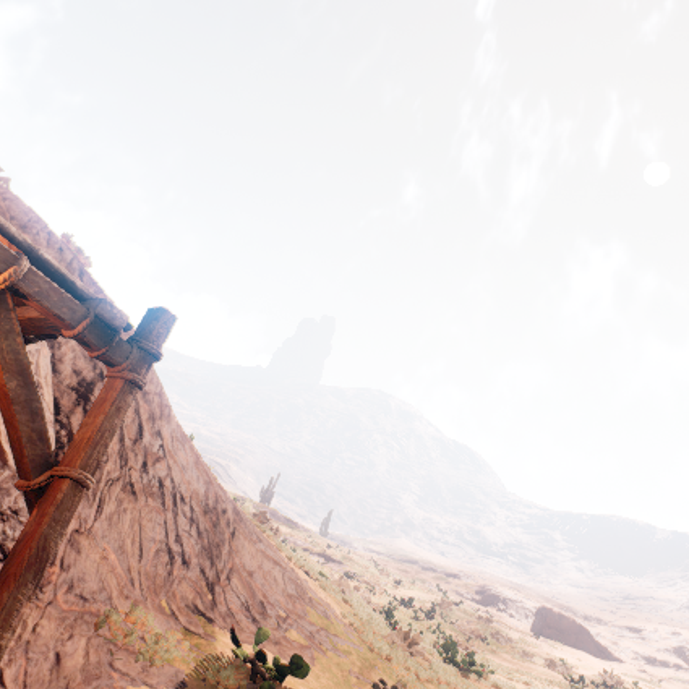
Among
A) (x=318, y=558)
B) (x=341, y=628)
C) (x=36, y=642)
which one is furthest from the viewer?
(x=318, y=558)

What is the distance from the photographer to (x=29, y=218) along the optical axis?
9.48 metres

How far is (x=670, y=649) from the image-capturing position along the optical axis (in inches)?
1942

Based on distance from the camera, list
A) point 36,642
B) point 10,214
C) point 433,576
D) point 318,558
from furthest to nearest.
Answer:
point 433,576 > point 318,558 > point 10,214 > point 36,642

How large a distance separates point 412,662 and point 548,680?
1388cm

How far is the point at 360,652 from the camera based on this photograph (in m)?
9.20

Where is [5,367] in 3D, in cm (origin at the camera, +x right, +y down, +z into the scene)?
(-252, 15, 422)

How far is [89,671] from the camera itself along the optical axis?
18.4ft

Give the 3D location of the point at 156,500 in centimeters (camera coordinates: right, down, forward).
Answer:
(-273, 229, 822)

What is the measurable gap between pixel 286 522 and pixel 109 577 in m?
48.5

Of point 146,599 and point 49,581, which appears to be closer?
point 49,581

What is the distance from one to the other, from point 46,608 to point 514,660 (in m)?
24.1

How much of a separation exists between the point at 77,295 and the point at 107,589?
152 inches

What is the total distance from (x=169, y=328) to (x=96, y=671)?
139 inches

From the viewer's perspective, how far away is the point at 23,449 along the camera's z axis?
435cm

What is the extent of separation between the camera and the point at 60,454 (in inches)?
281

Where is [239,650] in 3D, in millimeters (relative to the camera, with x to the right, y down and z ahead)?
(-1160, 3512, 6371)

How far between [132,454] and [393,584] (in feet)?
106

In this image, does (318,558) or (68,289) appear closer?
(68,289)

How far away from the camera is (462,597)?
50760 mm

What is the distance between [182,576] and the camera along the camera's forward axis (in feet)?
25.7

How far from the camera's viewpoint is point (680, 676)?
44.5 meters

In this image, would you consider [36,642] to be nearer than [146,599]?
Yes
